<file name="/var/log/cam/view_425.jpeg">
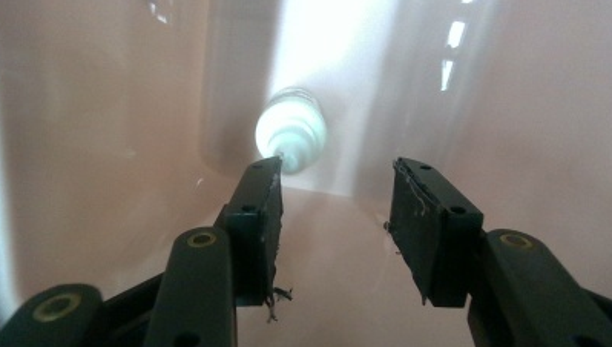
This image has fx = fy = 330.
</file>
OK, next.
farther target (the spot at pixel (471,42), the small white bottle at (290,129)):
The spot at pixel (471,42)
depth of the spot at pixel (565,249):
221 mm
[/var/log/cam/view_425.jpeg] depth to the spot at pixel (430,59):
175 mm
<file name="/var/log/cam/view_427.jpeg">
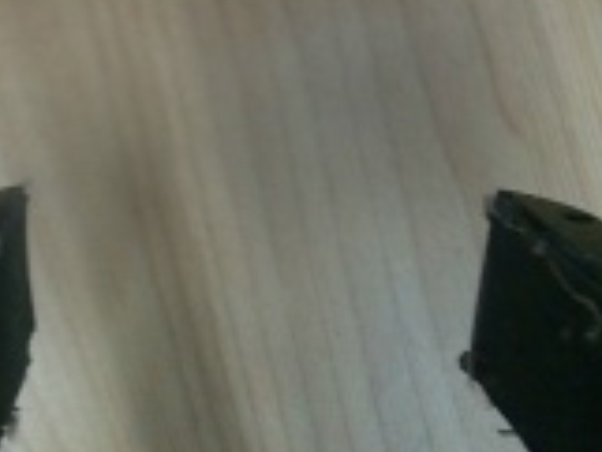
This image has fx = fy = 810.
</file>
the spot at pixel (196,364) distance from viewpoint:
161 mm
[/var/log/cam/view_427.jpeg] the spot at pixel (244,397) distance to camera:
164 mm
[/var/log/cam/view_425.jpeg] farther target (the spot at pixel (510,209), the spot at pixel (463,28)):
The spot at pixel (510,209)
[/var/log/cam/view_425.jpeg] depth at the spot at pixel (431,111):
185 mm
